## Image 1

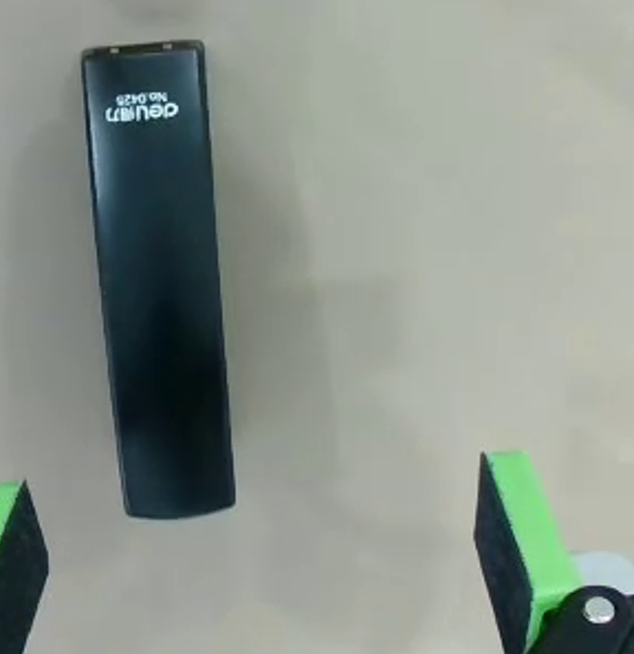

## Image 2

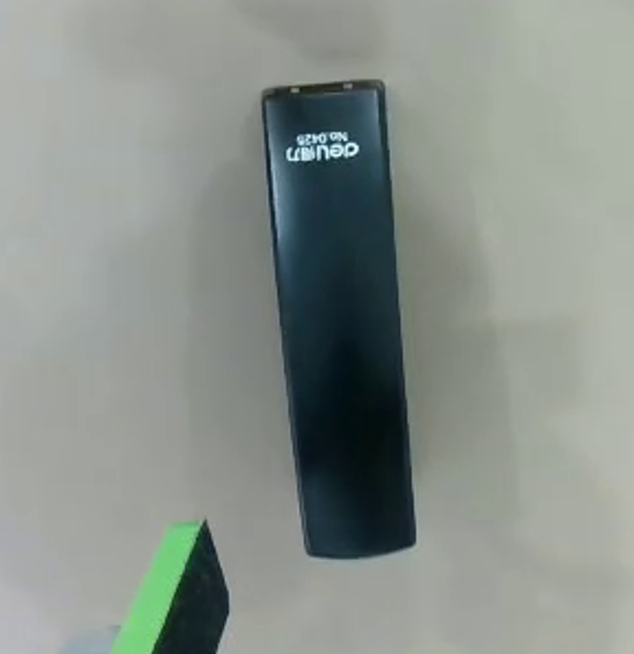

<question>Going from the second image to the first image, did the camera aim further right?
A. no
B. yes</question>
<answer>B</answer>
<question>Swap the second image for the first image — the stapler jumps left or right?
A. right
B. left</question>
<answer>B</answer>
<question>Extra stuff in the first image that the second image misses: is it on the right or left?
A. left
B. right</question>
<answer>B</answer>
